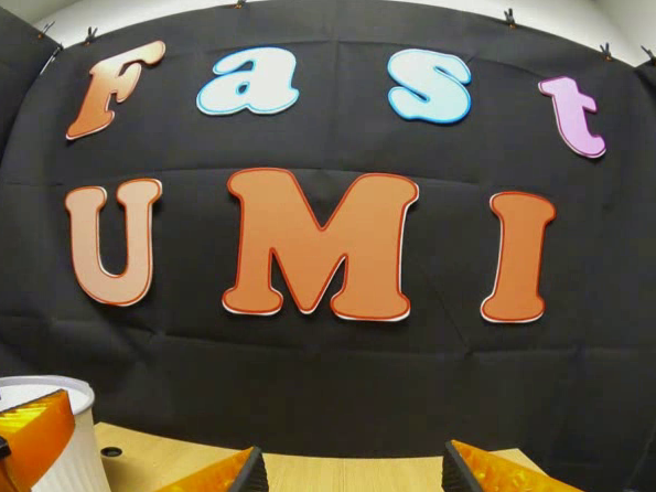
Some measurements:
Would you say pixel <92, 362> sits under 1200 millimeters away from the camera? True or false?

true

checking depth order, pixel <104, 267> or pixel <191, 460> nearer the camera?

pixel <191, 460>

How far apart are pixel <579, 479> and pixel <104, 267> in real space, point to point? Answer in mm.

1370 millimeters

Seen from the camera, which is farther off, pixel <579, 479> or pixel <81, 430>?

pixel <579, 479>

